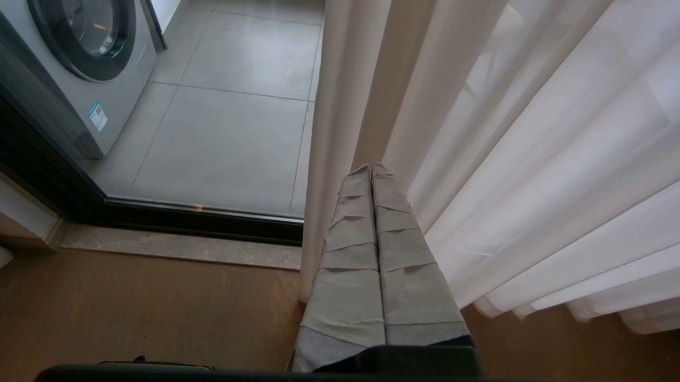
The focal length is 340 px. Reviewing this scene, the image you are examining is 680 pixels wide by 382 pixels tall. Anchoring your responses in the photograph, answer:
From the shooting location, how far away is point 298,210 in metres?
1.310

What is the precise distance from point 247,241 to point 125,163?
0.635 m

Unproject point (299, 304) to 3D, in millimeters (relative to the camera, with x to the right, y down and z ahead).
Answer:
(-138, 360, 1111)

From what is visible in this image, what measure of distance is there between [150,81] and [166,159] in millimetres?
456

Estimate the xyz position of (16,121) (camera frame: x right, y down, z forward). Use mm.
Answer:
(-857, -193, 886)

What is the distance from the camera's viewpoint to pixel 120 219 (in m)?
1.215

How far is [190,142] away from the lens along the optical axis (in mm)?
1448

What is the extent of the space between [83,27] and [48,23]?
0.459 ft

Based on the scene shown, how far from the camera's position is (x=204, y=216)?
3.901ft

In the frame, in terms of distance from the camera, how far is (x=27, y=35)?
3.045 feet

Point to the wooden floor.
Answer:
(133,312)

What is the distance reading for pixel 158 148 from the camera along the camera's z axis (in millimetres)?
1421

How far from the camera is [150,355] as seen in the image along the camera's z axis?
100.4 cm

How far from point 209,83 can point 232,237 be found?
0.819m

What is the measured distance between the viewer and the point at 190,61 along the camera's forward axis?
5.436 feet
